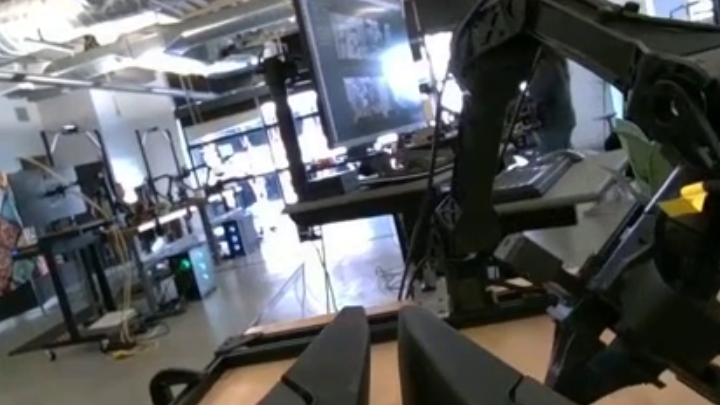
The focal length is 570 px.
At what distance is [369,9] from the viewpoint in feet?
5.353

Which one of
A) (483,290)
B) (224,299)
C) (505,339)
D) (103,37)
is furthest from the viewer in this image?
(103,37)

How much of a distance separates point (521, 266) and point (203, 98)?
17.795ft

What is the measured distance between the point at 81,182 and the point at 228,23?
2.001 meters

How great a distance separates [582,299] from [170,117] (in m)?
5.551

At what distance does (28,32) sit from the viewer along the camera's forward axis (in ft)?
14.647

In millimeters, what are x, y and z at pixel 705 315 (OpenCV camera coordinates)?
(185, 61, 312)

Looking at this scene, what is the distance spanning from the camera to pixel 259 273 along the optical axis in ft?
16.630

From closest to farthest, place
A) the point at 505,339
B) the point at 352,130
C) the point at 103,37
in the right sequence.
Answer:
1. the point at 505,339
2. the point at 352,130
3. the point at 103,37

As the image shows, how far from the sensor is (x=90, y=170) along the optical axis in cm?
458.1

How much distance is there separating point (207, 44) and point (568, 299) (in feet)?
18.540

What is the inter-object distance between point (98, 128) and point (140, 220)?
4.032 ft

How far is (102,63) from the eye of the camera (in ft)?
17.359

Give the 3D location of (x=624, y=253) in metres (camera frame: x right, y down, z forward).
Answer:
(0.166, 0.033, 0.366)

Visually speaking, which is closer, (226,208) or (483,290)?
(483,290)

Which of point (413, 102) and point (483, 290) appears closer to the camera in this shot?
point (483, 290)

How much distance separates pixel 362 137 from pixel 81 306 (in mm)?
3951

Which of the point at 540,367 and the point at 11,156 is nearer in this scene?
the point at 540,367

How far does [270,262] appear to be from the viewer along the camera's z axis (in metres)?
5.172

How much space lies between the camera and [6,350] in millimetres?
4722

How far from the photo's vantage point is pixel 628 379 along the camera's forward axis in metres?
0.367

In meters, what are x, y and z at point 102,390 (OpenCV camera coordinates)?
(-1.553, 1.130, 3.259)

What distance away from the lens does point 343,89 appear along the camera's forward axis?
1.402 metres
